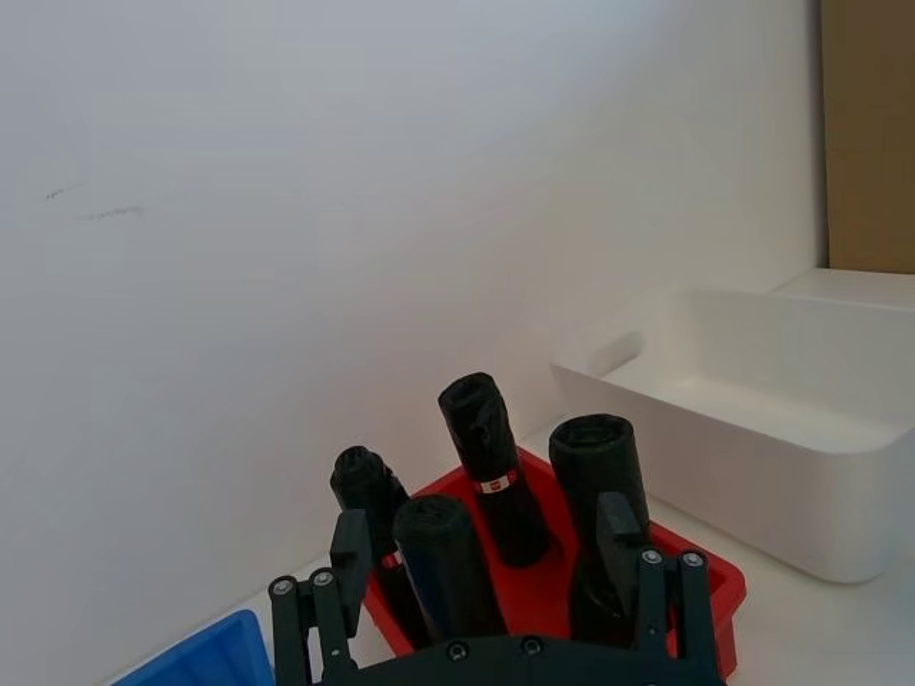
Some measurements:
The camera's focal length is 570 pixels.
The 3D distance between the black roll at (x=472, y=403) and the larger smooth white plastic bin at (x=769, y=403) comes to 13.2 inches.
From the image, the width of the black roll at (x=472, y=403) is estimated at 1.5 inches.
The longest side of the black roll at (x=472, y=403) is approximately 6.3 inches.
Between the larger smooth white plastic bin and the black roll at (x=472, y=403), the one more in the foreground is the black roll.
